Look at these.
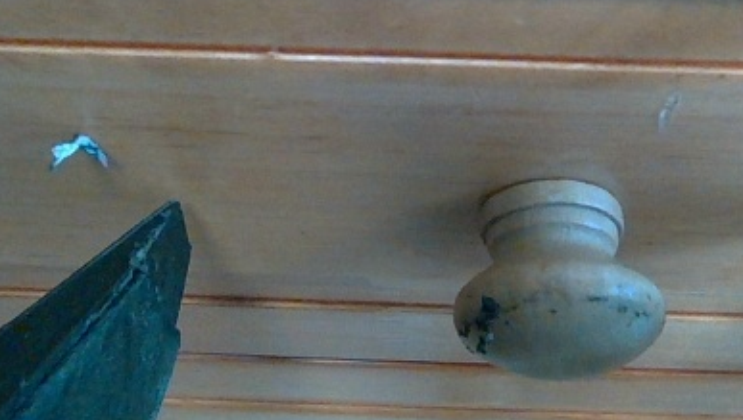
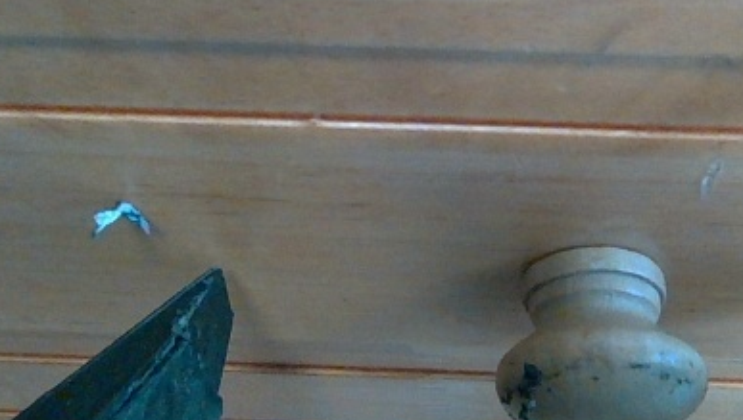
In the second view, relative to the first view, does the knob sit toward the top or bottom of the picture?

bottom

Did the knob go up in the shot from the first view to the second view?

no

